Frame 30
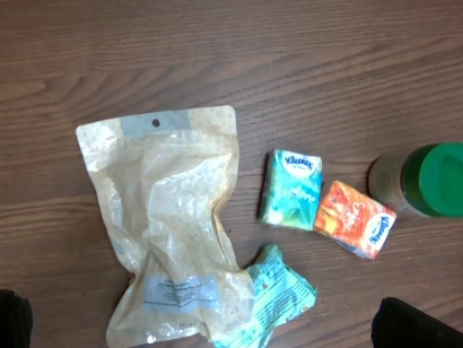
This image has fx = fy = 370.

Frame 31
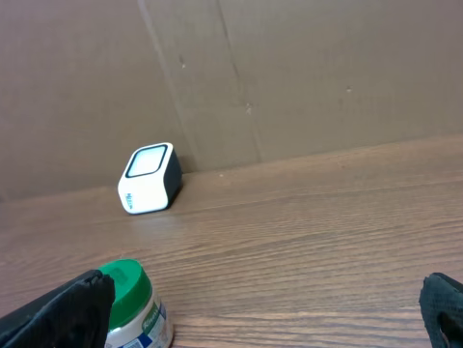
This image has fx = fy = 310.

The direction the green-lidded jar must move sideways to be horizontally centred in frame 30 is left.
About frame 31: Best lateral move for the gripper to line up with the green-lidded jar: left.
